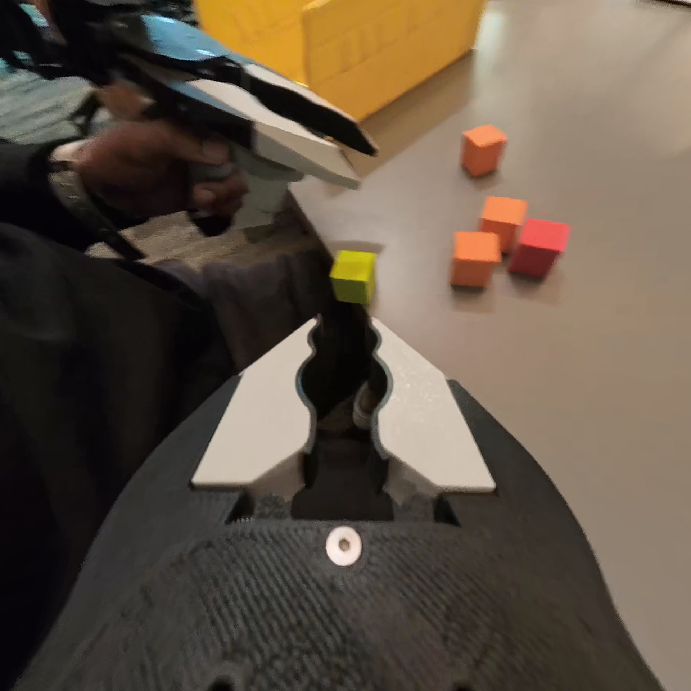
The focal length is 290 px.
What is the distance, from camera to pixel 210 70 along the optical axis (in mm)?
179

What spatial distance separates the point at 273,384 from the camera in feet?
0.298

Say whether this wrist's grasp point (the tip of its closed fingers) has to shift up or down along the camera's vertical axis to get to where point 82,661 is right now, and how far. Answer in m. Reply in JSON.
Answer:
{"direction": "down", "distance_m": 0.056}

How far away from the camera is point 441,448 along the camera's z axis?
0.234 ft

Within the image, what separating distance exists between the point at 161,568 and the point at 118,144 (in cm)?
25.0

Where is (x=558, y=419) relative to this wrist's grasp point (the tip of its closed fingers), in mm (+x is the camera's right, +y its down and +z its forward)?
(115, 55, 4)

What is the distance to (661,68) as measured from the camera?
0.982ft

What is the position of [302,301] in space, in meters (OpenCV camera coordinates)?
(-0.042, -0.043, 0.285)

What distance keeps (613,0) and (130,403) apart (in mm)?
730

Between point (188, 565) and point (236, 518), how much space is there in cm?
1.2

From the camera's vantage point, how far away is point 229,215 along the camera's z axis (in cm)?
24.3

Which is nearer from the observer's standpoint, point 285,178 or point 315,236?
point 285,178

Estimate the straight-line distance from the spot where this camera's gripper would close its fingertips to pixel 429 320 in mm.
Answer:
73

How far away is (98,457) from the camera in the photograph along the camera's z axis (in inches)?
5.61

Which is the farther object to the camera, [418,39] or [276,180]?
[418,39]

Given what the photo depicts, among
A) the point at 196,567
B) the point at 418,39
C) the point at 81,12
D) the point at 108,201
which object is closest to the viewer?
the point at 196,567

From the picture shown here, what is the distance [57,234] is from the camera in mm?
235

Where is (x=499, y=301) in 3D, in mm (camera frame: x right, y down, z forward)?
(105, -30, 197)

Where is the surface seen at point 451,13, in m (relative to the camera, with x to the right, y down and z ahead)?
(0.117, -0.368, 0.322)

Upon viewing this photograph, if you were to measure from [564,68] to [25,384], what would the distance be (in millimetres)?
547

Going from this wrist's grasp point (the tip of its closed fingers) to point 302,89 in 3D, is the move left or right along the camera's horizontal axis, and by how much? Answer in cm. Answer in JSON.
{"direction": "left", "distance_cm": 3.0}

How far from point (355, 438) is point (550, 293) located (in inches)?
6.81

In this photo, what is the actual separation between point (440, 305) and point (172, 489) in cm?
18.4

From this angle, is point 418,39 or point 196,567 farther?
point 418,39

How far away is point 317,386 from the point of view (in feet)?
0.812

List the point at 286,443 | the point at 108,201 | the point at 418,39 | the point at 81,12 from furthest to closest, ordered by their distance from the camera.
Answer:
the point at 418,39
the point at 108,201
the point at 81,12
the point at 286,443

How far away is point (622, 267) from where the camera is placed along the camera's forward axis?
0.196 metres
